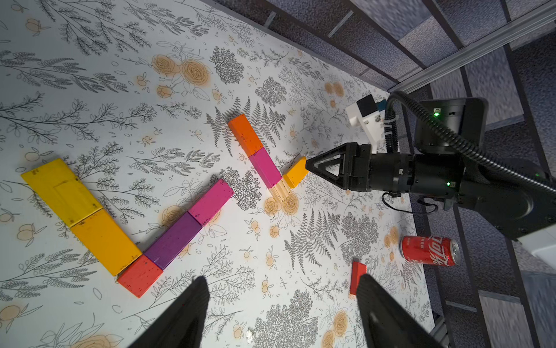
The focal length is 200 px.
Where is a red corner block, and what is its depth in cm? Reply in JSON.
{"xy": [140, 275], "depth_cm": 20.9}
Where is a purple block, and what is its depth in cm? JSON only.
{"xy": [173, 239], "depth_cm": 23.3}
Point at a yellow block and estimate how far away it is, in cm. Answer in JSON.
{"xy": [61, 191], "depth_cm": 18.8}
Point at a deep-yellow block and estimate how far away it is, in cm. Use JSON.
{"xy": [105, 241], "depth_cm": 19.8}
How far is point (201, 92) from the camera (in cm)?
30.2
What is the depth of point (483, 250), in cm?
54.7
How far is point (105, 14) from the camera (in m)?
0.25
